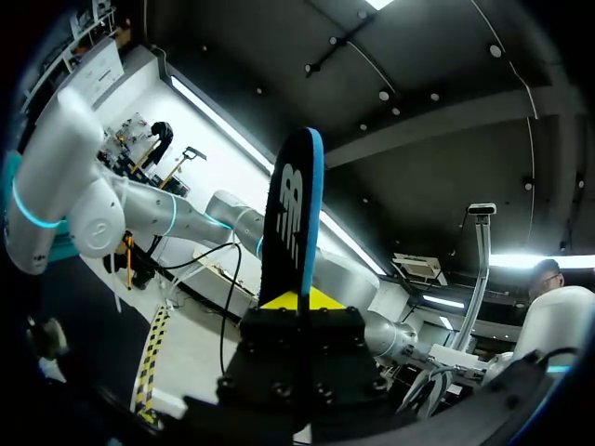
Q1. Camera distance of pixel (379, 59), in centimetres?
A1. around 143 centimetres

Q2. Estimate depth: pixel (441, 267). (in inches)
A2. around 112 inches

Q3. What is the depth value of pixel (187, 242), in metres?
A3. around 2.67 metres

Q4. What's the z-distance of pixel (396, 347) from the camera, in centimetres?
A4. around 41 centimetres

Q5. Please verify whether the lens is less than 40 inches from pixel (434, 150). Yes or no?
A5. no

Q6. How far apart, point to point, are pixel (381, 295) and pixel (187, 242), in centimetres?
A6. around 431 centimetres

